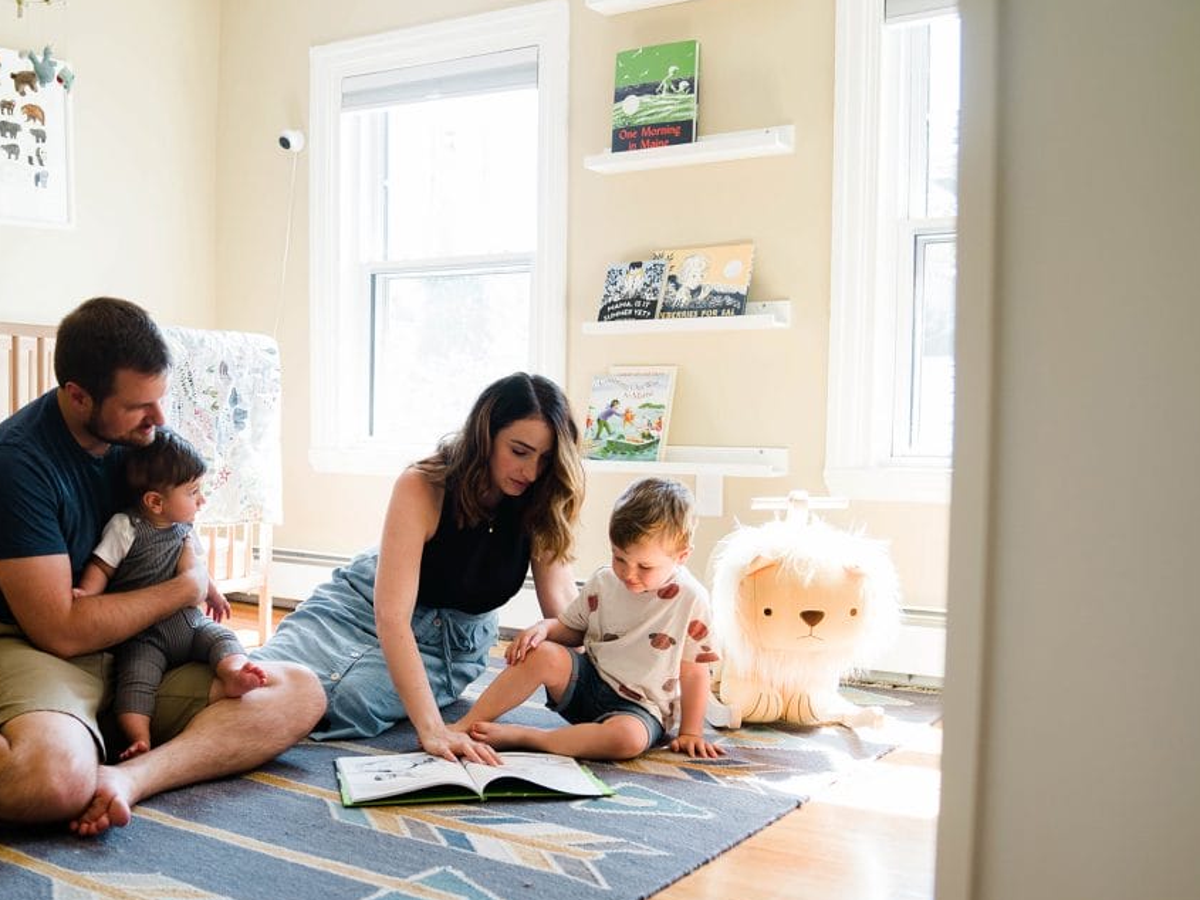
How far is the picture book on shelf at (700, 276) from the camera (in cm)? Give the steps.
Edges: (664, 278), (752, 278)
Physical size ≈ 22.5 cm
Size in pixels = 752 - 664 = 88 px
Focal length ≈ 1290 px
Depth = focal length × physical size / size in pixels = 1290 × 22.5 / 88 = 329.8 cm
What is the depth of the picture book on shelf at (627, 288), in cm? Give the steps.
Edges: (602, 290), (662, 289)
Physical size ≈ 16.1 cm
Size in pixels = √((662 - 602)² + (290 - 289)²) = 60 px
Depth = focal length × physical size / size in pixels = 1290 × 16.1 / 60 = 346.2 cm
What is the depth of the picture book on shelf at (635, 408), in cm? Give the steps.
Edges: (630, 366), (629, 462)
Physical size ≈ 25.6 cm
Size in pixels = √((630 - 629)² + (462 - 366)²) = 96 px
Depth = focal length × physical size / size in pixels = 1290 × 25.6 / 96 = 344.0 cm
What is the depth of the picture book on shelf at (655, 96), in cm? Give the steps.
Edges: (654, 45), (654, 148)
Physical size ≈ 26.7 cm
Size in pixels = 148 - 45 = 103 px
Depth = focal length × physical size / size in pixels = 1290 × 26.7 / 103 = 334.4 cm
